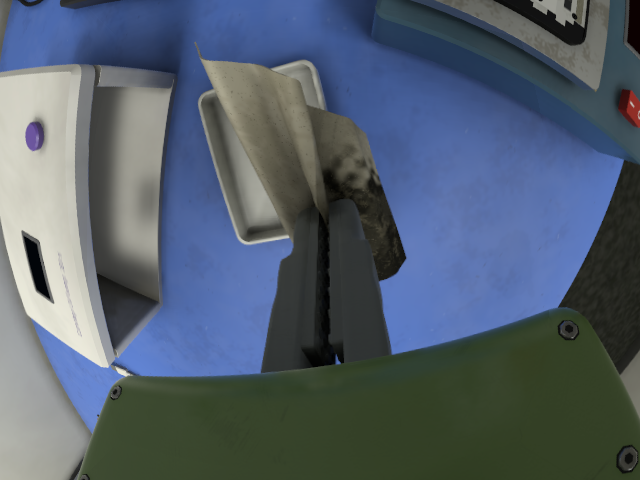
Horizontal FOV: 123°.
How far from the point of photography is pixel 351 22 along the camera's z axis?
6.13 inches

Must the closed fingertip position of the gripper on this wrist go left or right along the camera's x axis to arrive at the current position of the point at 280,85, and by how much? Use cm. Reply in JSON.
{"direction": "left", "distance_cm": 1.8}

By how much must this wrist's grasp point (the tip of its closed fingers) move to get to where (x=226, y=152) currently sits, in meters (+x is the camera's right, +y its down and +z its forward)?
(-0.071, -0.045, 0.052)

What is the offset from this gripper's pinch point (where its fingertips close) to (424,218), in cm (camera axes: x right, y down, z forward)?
(6.9, 0.2, 5.7)

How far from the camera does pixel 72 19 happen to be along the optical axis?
158 millimetres

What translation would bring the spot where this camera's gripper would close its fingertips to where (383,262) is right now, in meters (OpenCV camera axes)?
(0.027, 0.029, 0.004)

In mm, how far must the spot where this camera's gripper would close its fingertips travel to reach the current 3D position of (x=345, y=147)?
32

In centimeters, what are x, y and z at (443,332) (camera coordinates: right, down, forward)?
(11.0, 8.2, 24.0)

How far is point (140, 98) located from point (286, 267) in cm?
19.7

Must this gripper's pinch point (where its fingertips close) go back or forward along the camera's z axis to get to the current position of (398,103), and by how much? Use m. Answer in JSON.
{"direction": "forward", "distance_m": 0.029}

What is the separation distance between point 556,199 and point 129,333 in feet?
1.22

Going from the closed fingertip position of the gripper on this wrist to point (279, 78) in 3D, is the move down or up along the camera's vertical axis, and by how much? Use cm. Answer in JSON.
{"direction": "up", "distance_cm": 3.6}

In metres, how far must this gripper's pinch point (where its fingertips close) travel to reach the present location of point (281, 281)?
0.07

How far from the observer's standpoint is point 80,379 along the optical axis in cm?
39.6

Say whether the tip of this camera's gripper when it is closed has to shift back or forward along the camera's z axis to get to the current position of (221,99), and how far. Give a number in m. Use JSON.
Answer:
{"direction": "back", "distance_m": 0.056}

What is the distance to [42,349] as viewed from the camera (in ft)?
1.30

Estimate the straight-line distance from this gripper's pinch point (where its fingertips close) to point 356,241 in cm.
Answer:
5.4

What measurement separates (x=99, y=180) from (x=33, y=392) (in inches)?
22.63

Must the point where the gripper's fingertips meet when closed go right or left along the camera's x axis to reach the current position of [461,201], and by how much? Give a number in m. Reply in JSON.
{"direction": "right", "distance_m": 0.095}

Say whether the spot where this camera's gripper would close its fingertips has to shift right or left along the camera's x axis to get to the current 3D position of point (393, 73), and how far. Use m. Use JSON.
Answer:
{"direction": "right", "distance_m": 0.042}
